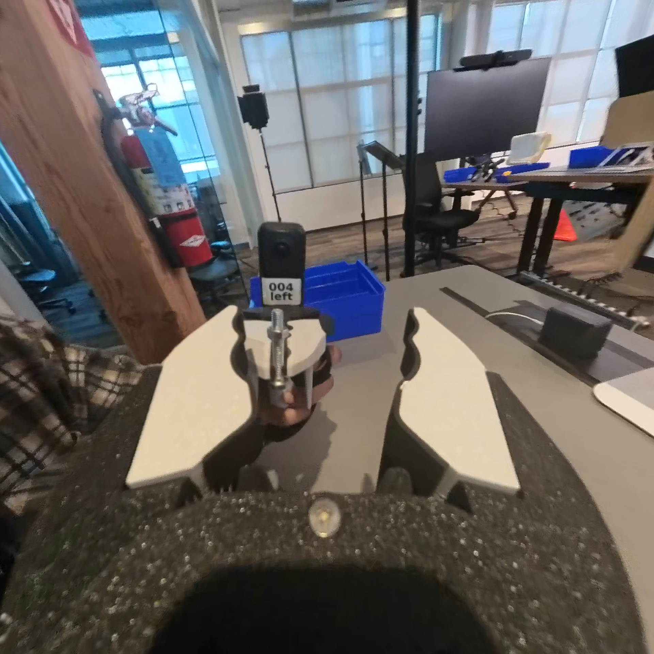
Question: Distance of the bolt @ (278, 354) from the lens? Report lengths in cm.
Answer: 14.6

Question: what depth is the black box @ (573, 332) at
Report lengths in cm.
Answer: 44.0

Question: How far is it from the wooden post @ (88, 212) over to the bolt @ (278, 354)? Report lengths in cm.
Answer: 72.3

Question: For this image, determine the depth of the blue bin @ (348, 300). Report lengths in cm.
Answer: 52.0

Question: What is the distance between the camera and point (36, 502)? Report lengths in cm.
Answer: 24.9

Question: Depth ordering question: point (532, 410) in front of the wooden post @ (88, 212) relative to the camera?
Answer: Yep

